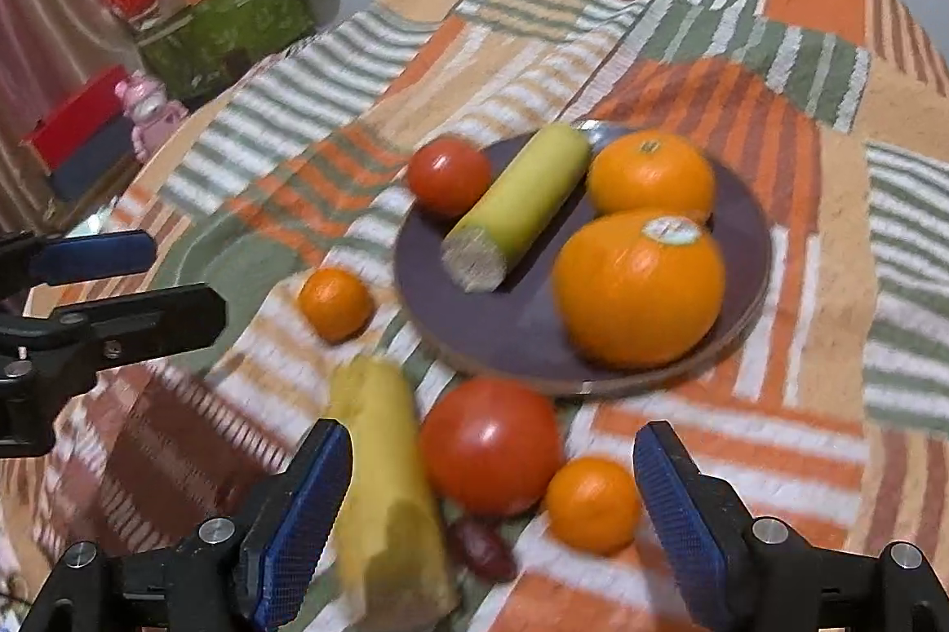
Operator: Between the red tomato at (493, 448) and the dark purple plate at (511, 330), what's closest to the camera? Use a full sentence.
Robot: Comparing the red tomato at (493, 448) and the dark purple plate at (511, 330), the smaller distance from the camera belongs to the red tomato.
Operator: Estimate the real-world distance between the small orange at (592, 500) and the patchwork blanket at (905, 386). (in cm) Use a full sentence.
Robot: The distance of the small orange at (592, 500) from the patchwork blanket at (905, 386) is about 16.5 cm.
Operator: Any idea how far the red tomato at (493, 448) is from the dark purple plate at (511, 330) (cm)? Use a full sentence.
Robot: A string stretched from the red tomato at (493, 448) to the dark purple plate at (511, 330) would measure 8.0 cm.
